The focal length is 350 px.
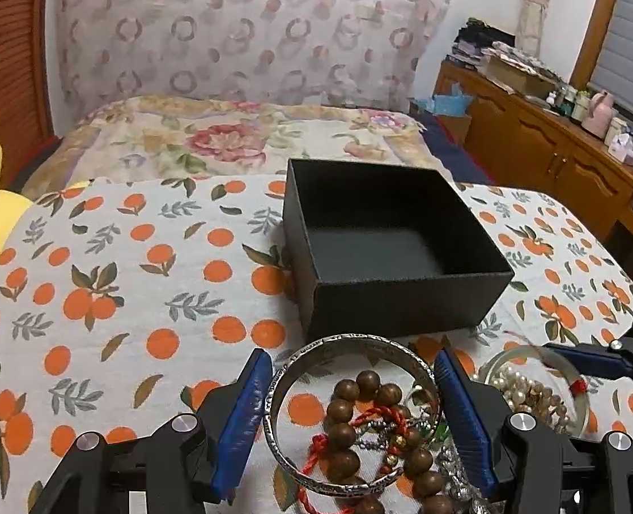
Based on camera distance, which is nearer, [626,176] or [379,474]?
[379,474]

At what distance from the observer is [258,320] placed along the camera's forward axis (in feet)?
0.698

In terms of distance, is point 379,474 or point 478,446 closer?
point 478,446

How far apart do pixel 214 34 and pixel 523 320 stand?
1.996 metres

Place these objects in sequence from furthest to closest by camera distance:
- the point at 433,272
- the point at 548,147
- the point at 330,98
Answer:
the point at 330,98 → the point at 548,147 → the point at 433,272

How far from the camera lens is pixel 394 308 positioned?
7.50 inches

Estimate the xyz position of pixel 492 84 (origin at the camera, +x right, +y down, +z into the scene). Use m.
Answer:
(0.938, -0.963, 1.567)

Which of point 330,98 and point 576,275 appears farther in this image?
point 330,98

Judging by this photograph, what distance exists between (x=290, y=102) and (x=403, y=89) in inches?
28.24

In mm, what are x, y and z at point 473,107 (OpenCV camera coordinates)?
(883, -876, 1737)

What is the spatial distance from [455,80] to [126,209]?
2.166 m

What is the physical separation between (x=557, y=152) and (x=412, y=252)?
1457mm

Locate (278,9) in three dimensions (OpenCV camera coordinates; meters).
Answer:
(-0.249, -1.364, 1.571)

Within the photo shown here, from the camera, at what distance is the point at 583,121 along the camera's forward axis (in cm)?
127.3

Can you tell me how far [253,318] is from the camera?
21.3 centimetres

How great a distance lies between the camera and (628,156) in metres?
0.965

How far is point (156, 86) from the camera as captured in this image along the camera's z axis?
168.9cm

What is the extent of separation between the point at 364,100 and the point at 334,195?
2.018m

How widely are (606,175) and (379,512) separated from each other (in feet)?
4.888

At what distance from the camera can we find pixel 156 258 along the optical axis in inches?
9.39

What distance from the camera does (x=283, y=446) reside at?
156 millimetres

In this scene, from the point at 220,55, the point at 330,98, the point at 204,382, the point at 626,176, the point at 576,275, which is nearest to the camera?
the point at 204,382

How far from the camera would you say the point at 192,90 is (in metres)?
1.773
